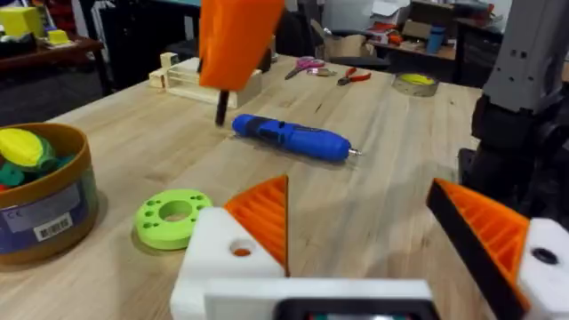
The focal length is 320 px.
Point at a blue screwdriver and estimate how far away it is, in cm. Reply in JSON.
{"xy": [315, 142], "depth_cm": 50.2}
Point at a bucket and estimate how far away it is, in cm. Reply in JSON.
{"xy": [48, 207], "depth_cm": 30.3}
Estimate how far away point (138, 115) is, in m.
0.625
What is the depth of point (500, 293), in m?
0.139
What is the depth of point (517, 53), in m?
0.336
